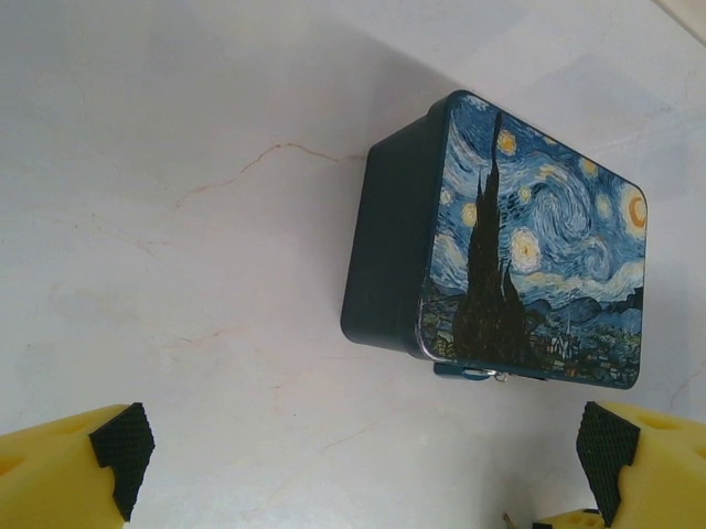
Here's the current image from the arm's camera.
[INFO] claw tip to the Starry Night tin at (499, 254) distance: 14.0 centimeters
